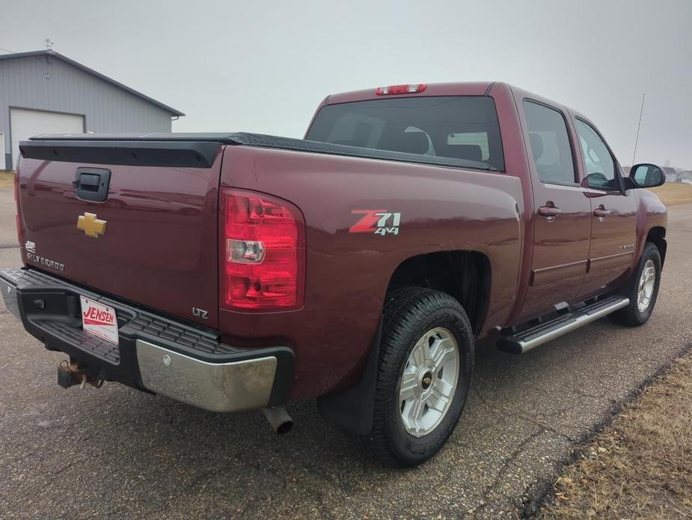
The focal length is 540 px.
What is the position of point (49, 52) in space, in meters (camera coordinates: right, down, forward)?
(-13.52, -9.44, 24.84)

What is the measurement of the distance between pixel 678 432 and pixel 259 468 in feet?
7.44

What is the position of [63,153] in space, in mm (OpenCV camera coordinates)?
(-1300, -490, 2502)

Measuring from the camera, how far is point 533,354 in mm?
4367

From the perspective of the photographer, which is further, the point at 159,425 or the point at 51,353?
the point at 51,353

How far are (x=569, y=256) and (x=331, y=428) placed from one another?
195 centimetres

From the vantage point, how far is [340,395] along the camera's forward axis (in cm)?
243

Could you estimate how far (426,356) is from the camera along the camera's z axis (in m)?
2.65

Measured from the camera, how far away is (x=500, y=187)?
2.96 metres

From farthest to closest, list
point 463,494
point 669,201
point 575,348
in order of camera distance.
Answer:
point 669,201, point 575,348, point 463,494

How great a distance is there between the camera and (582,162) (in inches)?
158

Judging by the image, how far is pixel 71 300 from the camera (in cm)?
251

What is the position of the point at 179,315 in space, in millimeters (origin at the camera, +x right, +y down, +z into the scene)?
(-641, 212, 2100)

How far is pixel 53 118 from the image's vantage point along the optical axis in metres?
25.6

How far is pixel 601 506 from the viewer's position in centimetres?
233

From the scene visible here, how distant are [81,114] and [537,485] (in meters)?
28.8

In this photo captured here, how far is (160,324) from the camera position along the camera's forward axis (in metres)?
2.12

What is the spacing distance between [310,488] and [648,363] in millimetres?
3063

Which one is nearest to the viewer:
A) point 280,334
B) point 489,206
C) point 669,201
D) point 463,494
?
point 280,334

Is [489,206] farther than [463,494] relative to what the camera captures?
Yes

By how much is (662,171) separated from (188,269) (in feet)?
12.9

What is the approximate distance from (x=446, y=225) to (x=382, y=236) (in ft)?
1.49
